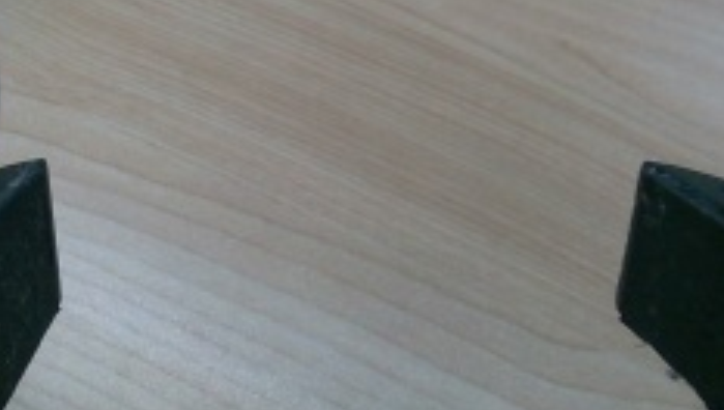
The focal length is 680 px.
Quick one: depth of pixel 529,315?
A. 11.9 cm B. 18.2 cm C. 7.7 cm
B
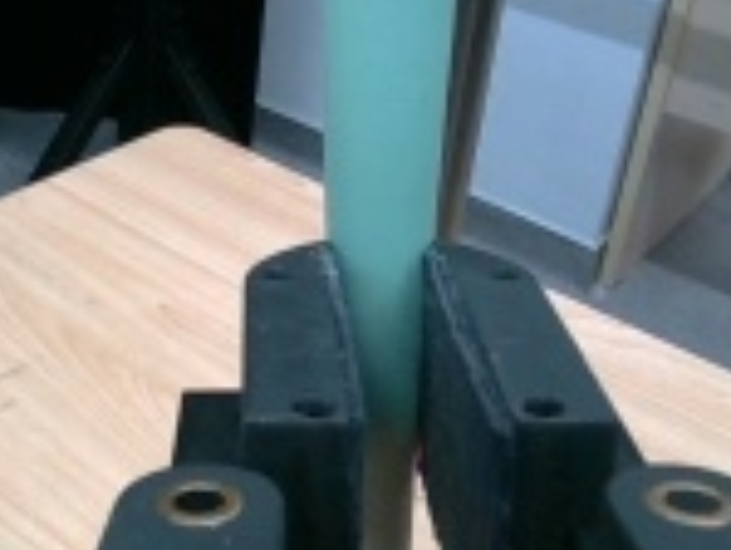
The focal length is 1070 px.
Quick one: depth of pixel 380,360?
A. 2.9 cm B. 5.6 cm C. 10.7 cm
C
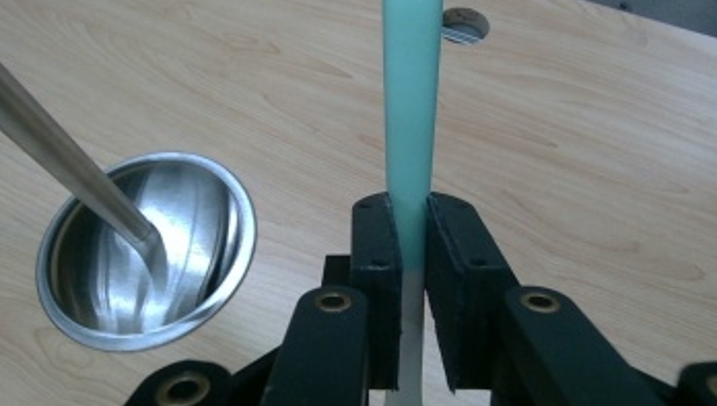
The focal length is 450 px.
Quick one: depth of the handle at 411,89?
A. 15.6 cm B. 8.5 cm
B
